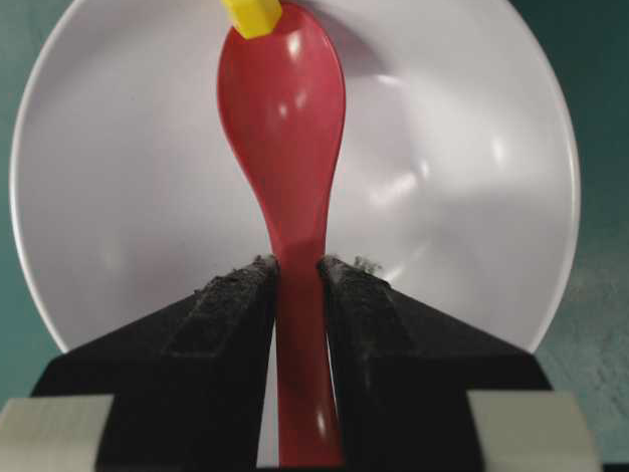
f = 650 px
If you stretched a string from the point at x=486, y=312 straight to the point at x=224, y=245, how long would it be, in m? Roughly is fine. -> 0.10
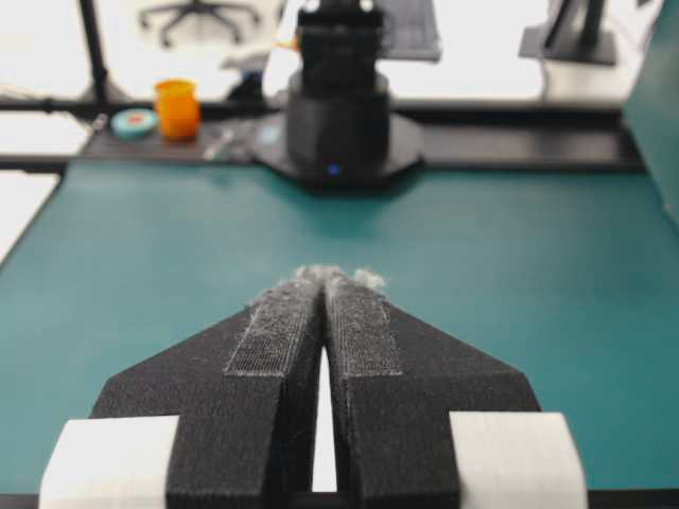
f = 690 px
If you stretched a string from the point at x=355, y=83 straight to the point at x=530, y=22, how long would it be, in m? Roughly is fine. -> 0.83
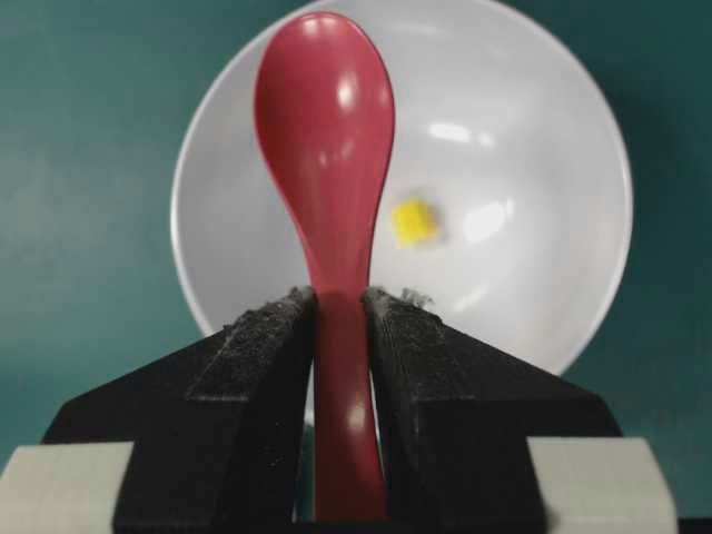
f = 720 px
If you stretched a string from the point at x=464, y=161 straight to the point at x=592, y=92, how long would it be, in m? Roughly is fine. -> 0.07
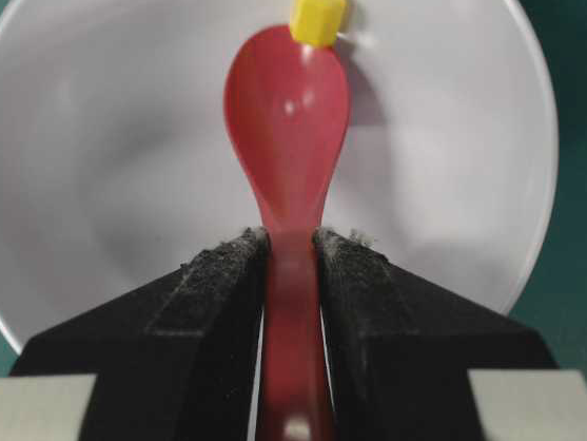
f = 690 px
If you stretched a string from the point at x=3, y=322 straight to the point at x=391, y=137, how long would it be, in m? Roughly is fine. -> 0.14
